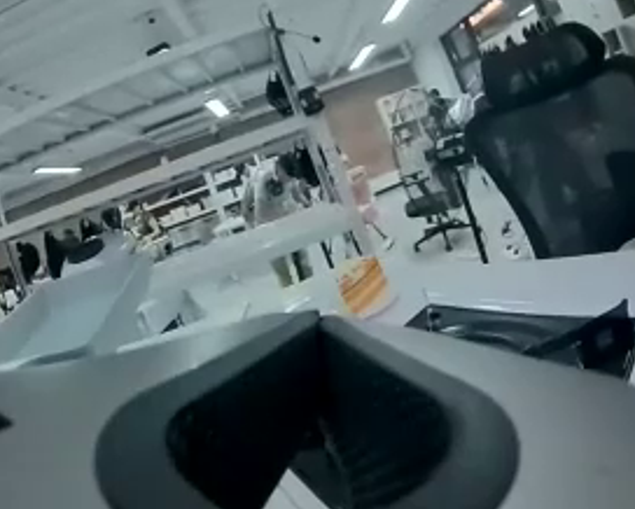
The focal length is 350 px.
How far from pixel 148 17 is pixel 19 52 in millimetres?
1173

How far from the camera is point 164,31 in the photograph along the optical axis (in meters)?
2.749

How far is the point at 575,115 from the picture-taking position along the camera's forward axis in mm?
726

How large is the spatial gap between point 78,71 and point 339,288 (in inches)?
151.33

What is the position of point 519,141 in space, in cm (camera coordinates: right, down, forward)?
(52.2, -26.1, 79.4)

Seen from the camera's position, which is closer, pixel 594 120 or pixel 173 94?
pixel 594 120

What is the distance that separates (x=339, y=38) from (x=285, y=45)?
3554 mm

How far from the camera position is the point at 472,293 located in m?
0.534

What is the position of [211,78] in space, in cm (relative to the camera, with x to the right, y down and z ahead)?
(-58.6, -91.8, 167.1)

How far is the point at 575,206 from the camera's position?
2.485 feet

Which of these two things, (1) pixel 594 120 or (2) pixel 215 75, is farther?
(2) pixel 215 75

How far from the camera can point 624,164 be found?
0.688 meters

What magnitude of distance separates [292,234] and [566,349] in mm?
1267

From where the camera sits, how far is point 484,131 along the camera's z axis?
82.9cm

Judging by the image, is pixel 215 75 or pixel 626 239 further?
pixel 215 75

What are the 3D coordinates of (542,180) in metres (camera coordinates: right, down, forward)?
(0.565, -0.153, 0.784)

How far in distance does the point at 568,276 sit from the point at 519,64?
644 millimetres

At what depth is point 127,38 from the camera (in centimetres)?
261.0

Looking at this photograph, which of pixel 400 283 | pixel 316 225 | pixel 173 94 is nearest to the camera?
pixel 400 283

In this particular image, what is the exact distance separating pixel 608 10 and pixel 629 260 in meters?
3.356

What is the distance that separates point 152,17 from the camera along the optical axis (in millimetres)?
2426

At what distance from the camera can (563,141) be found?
748mm

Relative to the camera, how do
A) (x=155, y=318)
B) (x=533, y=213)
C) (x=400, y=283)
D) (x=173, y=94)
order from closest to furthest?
1. (x=400, y=283)
2. (x=533, y=213)
3. (x=173, y=94)
4. (x=155, y=318)
